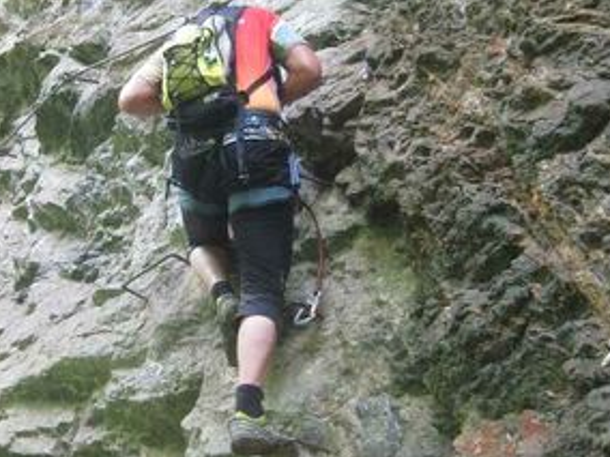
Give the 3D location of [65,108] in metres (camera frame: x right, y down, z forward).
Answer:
(-1.98, -1.00, 8.49)

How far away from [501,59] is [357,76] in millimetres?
1096

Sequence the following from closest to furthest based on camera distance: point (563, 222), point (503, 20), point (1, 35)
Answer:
point (563, 222), point (503, 20), point (1, 35)

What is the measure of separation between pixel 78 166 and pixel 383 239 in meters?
3.83

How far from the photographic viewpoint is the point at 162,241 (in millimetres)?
6526

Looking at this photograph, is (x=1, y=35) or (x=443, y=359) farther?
(x=1, y=35)

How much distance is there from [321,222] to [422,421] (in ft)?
4.38

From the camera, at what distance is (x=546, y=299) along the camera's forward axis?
4.04m

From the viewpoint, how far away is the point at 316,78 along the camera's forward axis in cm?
547

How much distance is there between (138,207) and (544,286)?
3.80 m

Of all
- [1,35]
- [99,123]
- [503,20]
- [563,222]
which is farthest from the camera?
[1,35]

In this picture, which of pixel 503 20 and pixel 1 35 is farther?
pixel 1 35

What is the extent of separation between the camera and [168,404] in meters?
5.55

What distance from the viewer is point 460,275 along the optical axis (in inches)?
174

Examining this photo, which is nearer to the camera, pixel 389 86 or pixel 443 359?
pixel 443 359

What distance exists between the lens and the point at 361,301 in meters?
5.00

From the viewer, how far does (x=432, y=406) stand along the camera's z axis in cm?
447

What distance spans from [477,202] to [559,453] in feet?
3.84

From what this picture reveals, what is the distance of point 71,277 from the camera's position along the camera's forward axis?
7.34 m

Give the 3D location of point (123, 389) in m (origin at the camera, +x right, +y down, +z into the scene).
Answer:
(-1.02, 0.91, 5.78)

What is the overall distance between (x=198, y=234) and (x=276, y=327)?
2.77 feet

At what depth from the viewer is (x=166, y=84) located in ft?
17.6

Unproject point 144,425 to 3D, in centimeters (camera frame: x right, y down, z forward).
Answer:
(-89, 110, 568)
